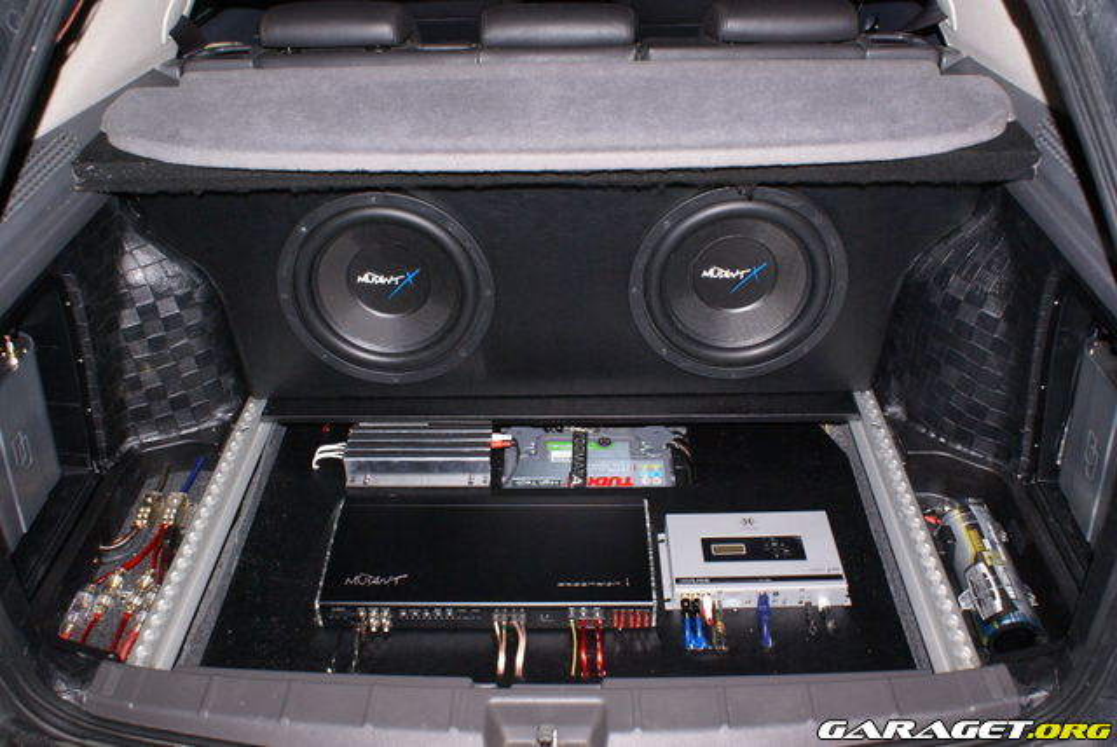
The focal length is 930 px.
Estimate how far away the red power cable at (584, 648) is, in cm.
113.0
